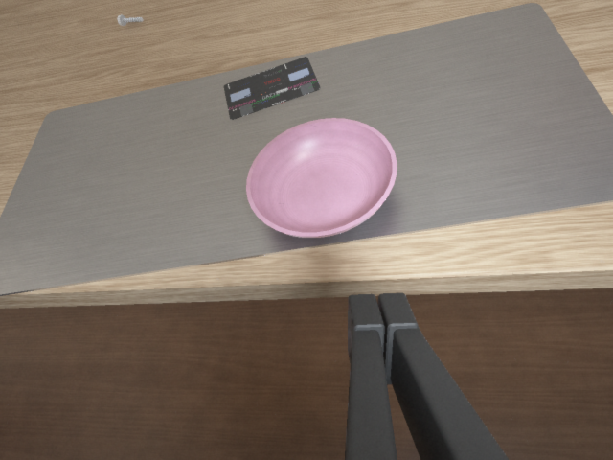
[request] How far to go forward till I'm level with pixel [596, 76]?
[reply] 224mm
[request] Left or right of the claw is the card seen at [270, 87]?
[reply] left
[request] How should I move — left/right, up/down — so the gripper aims at pixel [578, 4]?
[reply] 221mm to the right, 109mm up
[request] Is the gripper to the left of pixel [596, 76] in the image? Reply YES or NO.
[reply] YES
[request] How far is pixel [229, 166] from the end of the gripper fingers?
[reply] 247mm
